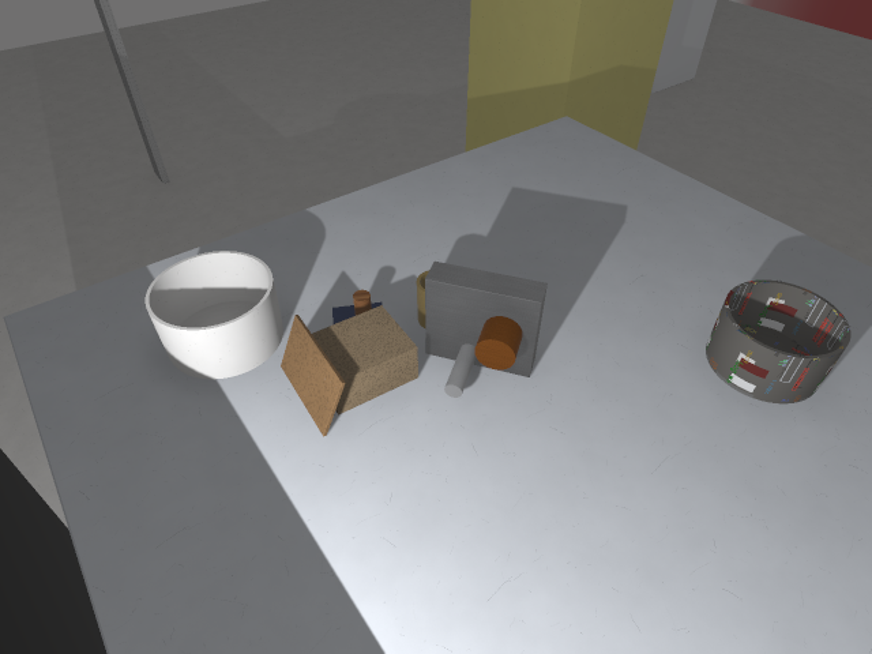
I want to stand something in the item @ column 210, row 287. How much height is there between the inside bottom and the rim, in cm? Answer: 7
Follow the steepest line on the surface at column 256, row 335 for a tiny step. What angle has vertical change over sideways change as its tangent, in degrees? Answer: 89
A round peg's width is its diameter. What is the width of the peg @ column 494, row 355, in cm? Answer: 4
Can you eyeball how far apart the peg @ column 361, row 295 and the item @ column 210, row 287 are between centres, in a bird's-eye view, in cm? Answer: 17
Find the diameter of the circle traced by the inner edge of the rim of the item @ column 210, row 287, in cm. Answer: 13
